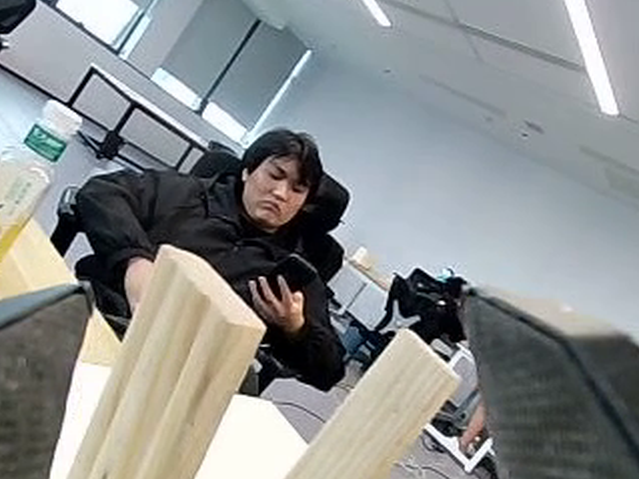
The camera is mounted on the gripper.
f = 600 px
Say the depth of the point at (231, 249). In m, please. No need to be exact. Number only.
1.34
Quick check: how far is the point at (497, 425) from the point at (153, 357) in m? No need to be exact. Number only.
0.10
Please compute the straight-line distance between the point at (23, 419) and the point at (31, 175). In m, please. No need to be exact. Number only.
0.60
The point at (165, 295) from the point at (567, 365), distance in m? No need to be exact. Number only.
0.12
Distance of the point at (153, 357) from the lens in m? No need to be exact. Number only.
0.16
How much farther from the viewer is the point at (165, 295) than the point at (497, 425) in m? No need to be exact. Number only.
0.08
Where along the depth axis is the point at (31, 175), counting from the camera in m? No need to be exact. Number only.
0.60
